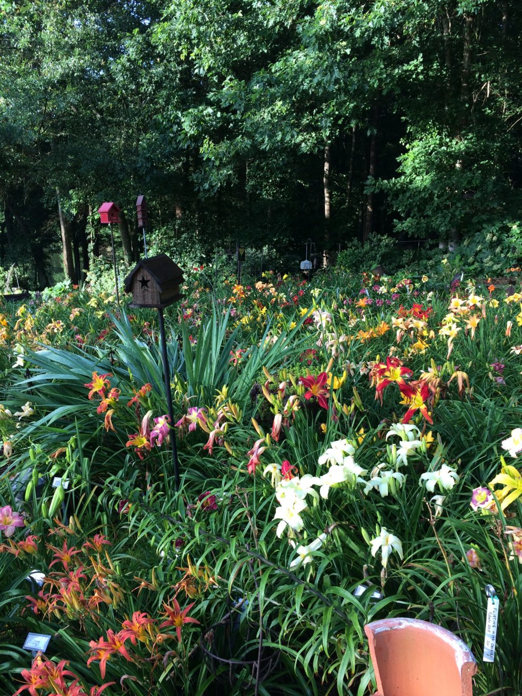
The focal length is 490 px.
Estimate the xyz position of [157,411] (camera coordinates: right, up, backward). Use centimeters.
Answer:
(-55, -34, -262)

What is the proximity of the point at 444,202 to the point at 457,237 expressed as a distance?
903 millimetres

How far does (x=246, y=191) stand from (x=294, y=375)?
12697mm

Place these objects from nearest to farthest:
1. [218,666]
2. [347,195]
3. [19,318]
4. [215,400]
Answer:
[218,666] < [215,400] < [19,318] < [347,195]

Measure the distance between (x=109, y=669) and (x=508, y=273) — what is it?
9209 mm

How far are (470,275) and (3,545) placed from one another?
940 centimetres

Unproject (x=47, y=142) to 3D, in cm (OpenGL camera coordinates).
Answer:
(-668, 642, -1545)

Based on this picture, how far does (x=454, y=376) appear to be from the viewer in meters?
2.39

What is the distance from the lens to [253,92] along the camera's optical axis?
10250 mm

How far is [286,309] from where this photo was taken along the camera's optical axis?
5312mm

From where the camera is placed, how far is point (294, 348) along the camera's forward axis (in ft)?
10.3

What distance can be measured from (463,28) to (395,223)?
4.18 m

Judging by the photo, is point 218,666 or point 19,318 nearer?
point 218,666

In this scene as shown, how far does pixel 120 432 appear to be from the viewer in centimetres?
265

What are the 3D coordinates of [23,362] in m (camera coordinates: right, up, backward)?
(-1.58, -0.09, -3.28)

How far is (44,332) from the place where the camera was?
4395 millimetres

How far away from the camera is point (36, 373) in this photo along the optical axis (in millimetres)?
3518

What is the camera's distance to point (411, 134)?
12.0m

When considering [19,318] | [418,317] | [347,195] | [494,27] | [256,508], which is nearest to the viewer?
[256,508]

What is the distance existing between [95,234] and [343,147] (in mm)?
11100

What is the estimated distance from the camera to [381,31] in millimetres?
8523

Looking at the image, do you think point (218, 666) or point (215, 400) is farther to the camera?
point (215, 400)

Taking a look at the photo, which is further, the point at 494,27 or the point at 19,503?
the point at 494,27
